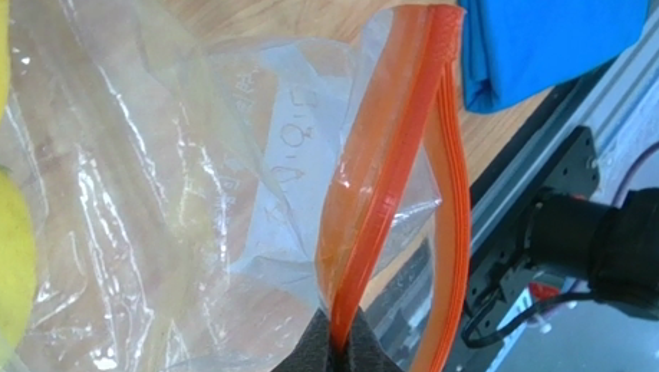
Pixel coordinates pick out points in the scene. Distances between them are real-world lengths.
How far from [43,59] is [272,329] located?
0.180 metres

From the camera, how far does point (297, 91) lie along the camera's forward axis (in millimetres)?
322

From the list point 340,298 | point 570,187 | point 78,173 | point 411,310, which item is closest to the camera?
point 340,298

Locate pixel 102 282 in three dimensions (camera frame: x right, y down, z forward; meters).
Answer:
(-0.100, 0.043, 0.272)

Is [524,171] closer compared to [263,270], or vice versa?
[263,270]

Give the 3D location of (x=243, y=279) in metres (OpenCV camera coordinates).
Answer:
(-0.045, 0.049, 0.321)

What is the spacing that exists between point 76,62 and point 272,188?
106 millimetres

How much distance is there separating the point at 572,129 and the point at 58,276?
1.402 feet

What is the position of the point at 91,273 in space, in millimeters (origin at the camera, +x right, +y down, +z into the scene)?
(-103, 38, 268)

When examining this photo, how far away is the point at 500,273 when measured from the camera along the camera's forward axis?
0.472 metres

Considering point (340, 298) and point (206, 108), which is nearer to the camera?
point (340, 298)

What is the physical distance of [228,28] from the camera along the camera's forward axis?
29.8 centimetres

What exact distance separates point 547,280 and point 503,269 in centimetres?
7.5

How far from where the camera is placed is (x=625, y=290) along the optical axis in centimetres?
41.6

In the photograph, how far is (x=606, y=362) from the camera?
68.5 centimetres

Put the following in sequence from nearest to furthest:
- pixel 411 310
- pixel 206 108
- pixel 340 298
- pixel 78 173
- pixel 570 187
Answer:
pixel 340 298 < pixel 78 173 < pixel 206 108 < pixel 411 310 < pixel 570 187

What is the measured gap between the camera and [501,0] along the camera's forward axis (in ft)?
1.312

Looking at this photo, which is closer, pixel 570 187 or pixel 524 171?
pixel 524 171

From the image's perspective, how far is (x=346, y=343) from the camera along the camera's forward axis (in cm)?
11.5

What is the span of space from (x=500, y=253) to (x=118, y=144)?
1.011 feet

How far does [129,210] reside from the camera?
27.6cm

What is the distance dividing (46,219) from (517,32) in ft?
1.020

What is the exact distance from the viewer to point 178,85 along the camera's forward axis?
28.4cm
